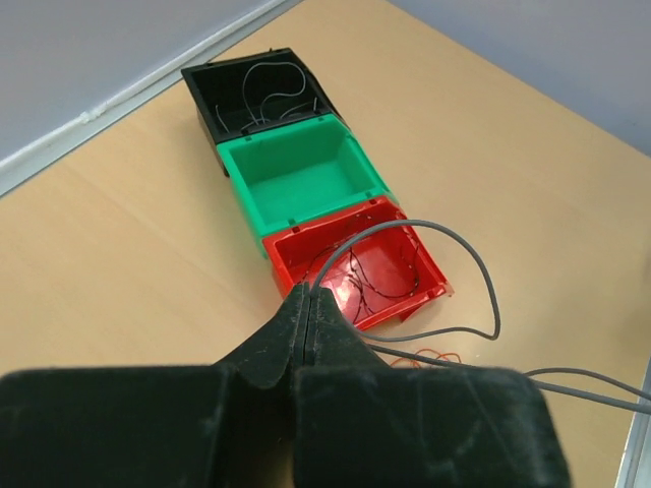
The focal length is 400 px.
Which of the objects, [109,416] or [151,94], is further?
[151,94]

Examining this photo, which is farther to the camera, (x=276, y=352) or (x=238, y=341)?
(x=238, y=341)

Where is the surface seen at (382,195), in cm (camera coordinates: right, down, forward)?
(5.8, -5.8, 42.5)

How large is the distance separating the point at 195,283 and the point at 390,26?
0.559m

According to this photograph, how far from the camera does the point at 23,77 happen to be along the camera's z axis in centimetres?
42.2

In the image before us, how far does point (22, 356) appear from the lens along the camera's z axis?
369 mm

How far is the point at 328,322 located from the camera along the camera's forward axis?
10.3 centimetres

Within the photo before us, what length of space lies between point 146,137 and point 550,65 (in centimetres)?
64.7

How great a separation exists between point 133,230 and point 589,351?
0.549 m

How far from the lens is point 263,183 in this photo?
0.498m

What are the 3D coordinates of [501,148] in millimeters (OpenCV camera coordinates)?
(263, -153, 599)

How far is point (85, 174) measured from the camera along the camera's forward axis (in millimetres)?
465

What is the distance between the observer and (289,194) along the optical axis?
0.497 metres

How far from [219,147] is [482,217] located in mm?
348

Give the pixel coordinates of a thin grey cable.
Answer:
[482, 264]

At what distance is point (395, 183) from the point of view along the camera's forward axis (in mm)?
534

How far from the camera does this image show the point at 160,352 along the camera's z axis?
39.1cm

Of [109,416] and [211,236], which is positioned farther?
[211,236]
